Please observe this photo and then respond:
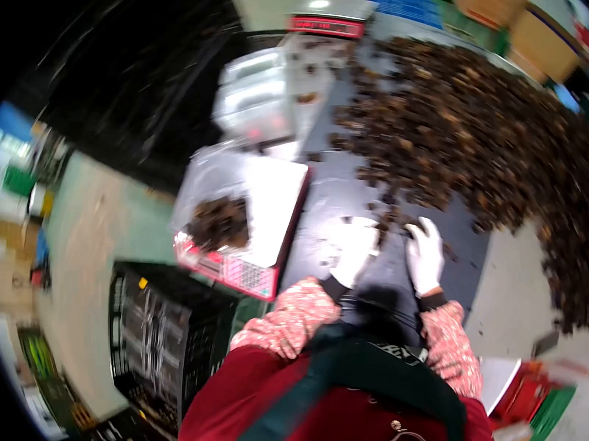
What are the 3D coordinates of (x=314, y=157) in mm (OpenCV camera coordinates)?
(49, -163, 565)

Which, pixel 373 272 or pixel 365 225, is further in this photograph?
pixel 373 272

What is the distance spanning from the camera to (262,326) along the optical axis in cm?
35.3

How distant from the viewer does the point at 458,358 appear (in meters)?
0.27

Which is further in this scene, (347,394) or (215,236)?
(215,236)

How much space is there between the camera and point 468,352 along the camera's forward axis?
26.7 centimetres

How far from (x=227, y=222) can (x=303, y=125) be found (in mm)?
353

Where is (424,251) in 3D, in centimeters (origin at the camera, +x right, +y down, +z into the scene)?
(26.7, 6.3, 40.7)

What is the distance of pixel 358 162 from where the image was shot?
21.28 inches

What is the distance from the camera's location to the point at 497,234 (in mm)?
416

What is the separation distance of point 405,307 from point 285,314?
279 mm

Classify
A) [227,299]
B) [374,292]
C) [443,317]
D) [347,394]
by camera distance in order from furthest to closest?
[227,299] → [374,292] → [443,317] → [347,394]

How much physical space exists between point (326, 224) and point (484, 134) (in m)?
0.54

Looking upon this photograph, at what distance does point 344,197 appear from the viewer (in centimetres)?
53.4

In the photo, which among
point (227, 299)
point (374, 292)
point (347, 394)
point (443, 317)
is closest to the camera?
point (347, 394)

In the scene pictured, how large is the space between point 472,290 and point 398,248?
0.24 meters

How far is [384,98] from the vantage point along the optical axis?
525 mm

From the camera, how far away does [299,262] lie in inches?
20.46

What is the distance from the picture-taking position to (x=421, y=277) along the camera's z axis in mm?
400

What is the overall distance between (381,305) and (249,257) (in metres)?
0.31

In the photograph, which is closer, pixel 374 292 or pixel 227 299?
pixel 374 292

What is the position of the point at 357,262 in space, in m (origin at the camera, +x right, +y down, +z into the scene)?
(0.113, 0.077, 0.390)

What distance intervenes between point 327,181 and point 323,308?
0.31 meters
